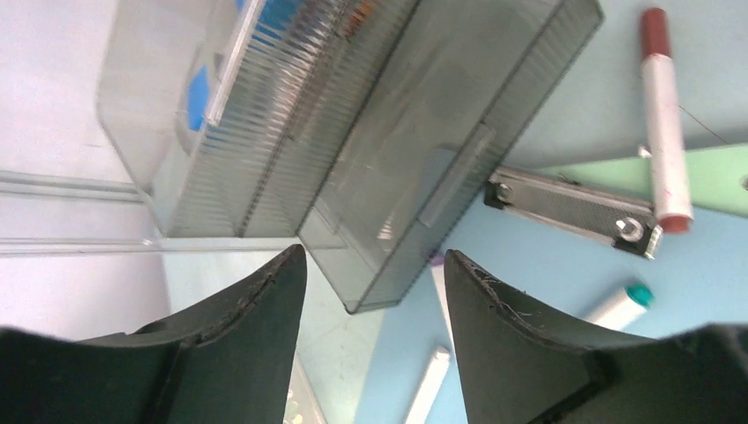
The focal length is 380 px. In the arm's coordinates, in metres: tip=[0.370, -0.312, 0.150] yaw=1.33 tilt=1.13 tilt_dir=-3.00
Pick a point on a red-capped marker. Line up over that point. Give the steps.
Red-capped marker: pixel (661, 115)
Spot straight below the gripper: (496, 257)
Error right in the image ≈ 0.094 m
Error up in the image ≈ 0.069 m
Image right, in the arm's axes = (cos(yaw), sin(yaw)) = (cos(1.33), sin(1.33)) = (0.238, 0.971)
Image up, in the arm's axes = (-sin(yaw), cos(yaw)) = (-0.971, 0.238)
Move = error right × image right + error up × image up = 0.094 × (0.238, 0.971) + 0.069 × (-0.971, 0.238) = (-0.045, 0.108) m
Target = tip + move = (0.370, -0.312) + (-0.045, 0.108) = (0.325, -0.204) m
Distance to move = √((-0.045)² + 0.108²) = 0.117 m
Lined up before moving (within 0.02 m)? 0.117 ≥ 0.02, so no
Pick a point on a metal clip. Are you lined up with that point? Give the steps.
Metal clip: pixel (573, 208)
Spot straight below the gripper: (496, 257)
Error right in the image ≈ 0.050 m
Error up in the image ≈ 0.027 m
Image right, in the arm's axes = (cos(yaw), sin(yaw)) = (cos(1.33), sin(1.33)) = (0.238, 0.971)
Image up, in the arm's axes = (-sin(yaw), cos(yaw)) = (-0.971, 0.238)
Move = error right × image right + error up × image up = 0.050 × (0.238, 0.971) + 0.027 × (-0.971, 0.238) = (-0.014, 0.055) m
Target = tip + move = (0.370, -0.312) + (-0.014, 0.055) = (0.356, -0.257) m
Distance to move = √((-0.014)² + 0.055²) = 0.057 m
Lined up (within 0.02 m)? 0.057 ≥ 0.02, so no
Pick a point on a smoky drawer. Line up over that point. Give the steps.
Smoky drawer: pixel (423, 159)
Spot straight below the gripper: (496, 257)
Error right in the image ≈ -0.056 m
Error up in the image ≈ 0.076 m
Image right, in the arm's axes = (cos(yaw), sin(yaw)) = (cos(1.33), sin(1.33)) = (0.238, 0.971)
Image up, in the arm's axes = (-sin(yaw), cos(yaw)) = (-0.971, 0.238)
Move = error right × image right + error up × image up = -0.056 × (0.238, 0.971) + 0.076 × (-0.971, 0.238) = (-0.087, -0.036) m
Target = tip + move = (0.370, -0.312) + (-0.087, -0.036) = (0.283, -0.348) m
Distance to move = √((-0.087)² + (-0.036)²) = 0.094 m
Lined up before moving (within 0.02 m)? 0.094 ≥ 0.02, so no
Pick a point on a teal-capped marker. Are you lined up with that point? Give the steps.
Teal-capped marker: pixel (622, 305)
Spot straight below the gripper: (496, 257)
Error right in the image ≈ 0.070 m
Error up in the image ≈ -0.026 m
Image right, in the arm's axes = (cos(yaw), sin(yaw)) = (cos(1.33), sin(1.33)) = (0.238, 0.971)
Image up, in the arm's axes = (-sin(yaw), cos(yaw)) = (-0.971, 0.238)
Move = error right × image right + error up × image up = 0.070 × (0.238, 0.971) + (-0.026) × (-0.971, 0.238) = (0.042, 0.062) m
Target = tip + move = (0.370, -0.312) + (0.042, 0.062) = (0.412, -0.250) m
Distance to move = √(0.042² + 0.062²) = 0.075 m
Lined up (within 0.02 m)? 0.075 ≥ 0.02, so no
